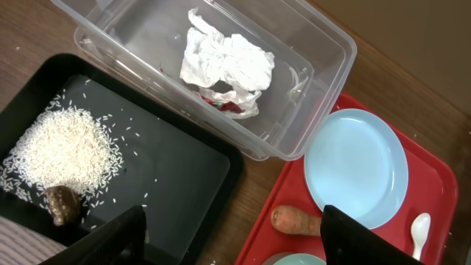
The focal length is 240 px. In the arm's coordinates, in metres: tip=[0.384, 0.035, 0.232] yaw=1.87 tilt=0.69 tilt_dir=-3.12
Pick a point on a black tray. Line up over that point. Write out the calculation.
Black tray: pixel (185, 173)
Going straight down, the gripper lands at: (195, 191)
Offset right in the picture ≈ -0.015 m
Offset up in the picture ≈ 0.025 m
Picture right, in the arm's axes = (cos(yaw), sin(yaw)) = (cos(1.87), sin(1.87)) = (-0.295, 0.956)
Picture up, in the arm's axes = (-sin(yaw), cos(yaw)) = (-0.956, -0.295)
Move = offset right × picture right + offset up × picture up = -0.015 × (-0.295, 0.956) + 0.025 × (-0.956, -0.295) = (-0.019, -0.022) m
Goal = tip + move = (0.384, 0.035) + (-0.019, -0.022) = (0.365, 0.013) m
Distance to move = √((-0.019)² + (-0.022)²) = 0.029 m
Lined up already (within 0.02 m)? 0.029 ≥ 0.02, so no
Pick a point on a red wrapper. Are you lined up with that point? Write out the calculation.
Red wrapper: pixel (232, 107)
Going straight down, the gripper lands at: (195, 191)
Offset right in the picture ≈ 0.031 m
Offset up in the picture ≈ 0.096 m
Picture right, in the arm's axes = (cos(yaw), sin(yaw)) = (cos(1.87), sin(1.87)) = (-0.295, 0.956)
Picture up, in the arm's axes = (-sin(yaw), cos(yaw)) = (-0.956, -0.295)
Move = offset right × picture right + offset up × picture up = 0.031 × (-0.295, 0.956) + 0.096 × (-0.956, -0.295) = (-0.101, 0.001) m
Goal = tip + move = (0.384, 0.035) + (-0.101, 0.001) = (0.283, 0.036) m
Distance to move = √((-0.101)² + 0.001²) = 0.101 m
Lined up (within 0.02 m)? 0.101 ≥ 0.02, so no
